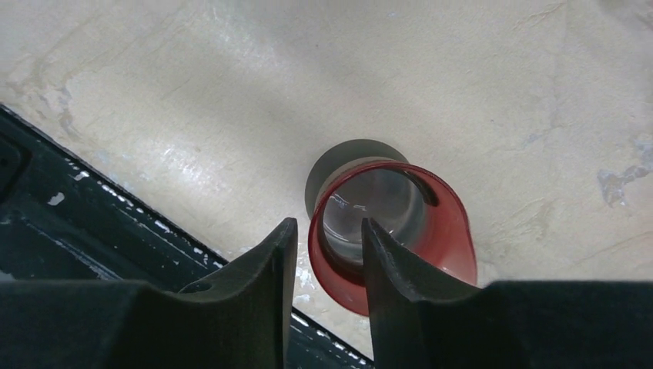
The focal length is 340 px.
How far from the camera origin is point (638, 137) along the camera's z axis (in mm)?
273

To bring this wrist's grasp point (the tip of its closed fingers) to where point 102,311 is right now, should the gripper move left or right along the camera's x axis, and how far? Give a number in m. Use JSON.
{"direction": "left", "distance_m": 0.021}

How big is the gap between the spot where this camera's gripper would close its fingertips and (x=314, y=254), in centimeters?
1.8

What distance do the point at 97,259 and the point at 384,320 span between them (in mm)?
281

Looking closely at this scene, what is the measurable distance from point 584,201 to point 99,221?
40.4cm

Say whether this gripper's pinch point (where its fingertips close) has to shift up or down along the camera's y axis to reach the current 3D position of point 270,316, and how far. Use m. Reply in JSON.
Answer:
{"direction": "down", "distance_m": 0.017}

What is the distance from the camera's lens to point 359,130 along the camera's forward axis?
0.268 m

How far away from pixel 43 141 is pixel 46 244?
0.084m

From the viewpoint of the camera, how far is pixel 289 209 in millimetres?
277

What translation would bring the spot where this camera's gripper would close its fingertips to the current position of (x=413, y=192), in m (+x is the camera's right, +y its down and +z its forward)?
(0.067, -0.013, 0.119)

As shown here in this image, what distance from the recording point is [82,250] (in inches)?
10.75

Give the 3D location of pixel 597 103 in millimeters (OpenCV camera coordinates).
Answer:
(214, -70, 268)

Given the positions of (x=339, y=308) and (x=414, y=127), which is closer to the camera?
(x=414, y=127)

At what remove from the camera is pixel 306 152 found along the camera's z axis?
27.0 centimetres

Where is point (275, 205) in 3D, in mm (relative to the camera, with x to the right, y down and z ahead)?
(-47, 13, 276)

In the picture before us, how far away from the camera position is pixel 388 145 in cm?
26.8

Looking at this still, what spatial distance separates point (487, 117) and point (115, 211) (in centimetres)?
31.3

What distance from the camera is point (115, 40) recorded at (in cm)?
25.5

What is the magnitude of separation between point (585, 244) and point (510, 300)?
0.325 metres

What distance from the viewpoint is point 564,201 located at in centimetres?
27.9

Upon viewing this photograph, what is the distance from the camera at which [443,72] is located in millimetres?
262

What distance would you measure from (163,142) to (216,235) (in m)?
0.086

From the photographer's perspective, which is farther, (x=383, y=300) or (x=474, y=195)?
(x=474, y=195)

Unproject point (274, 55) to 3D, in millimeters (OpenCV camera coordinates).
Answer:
(-45, -104, 258)
